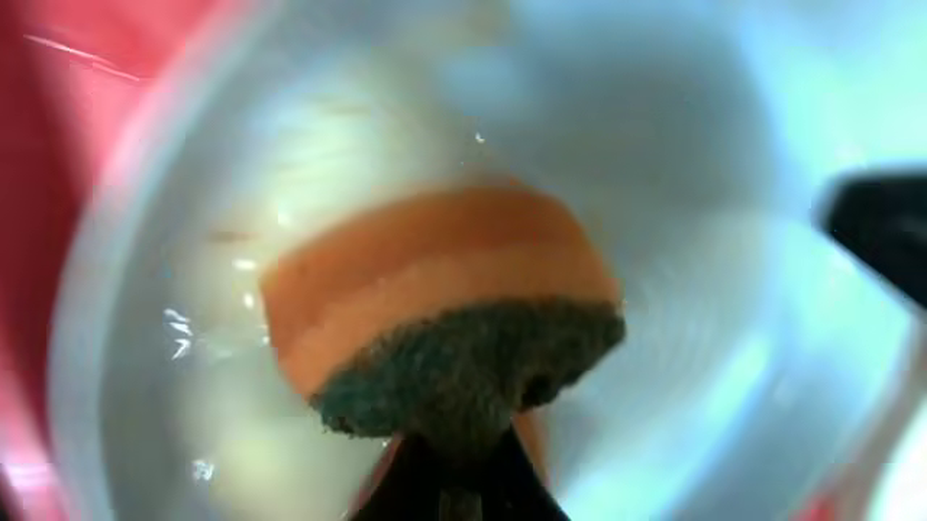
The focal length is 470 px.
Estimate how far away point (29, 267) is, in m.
0.071
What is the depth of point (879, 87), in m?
0.118
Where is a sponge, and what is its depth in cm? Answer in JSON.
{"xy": [442, 308], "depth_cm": 8.6}
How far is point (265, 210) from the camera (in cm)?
7.9
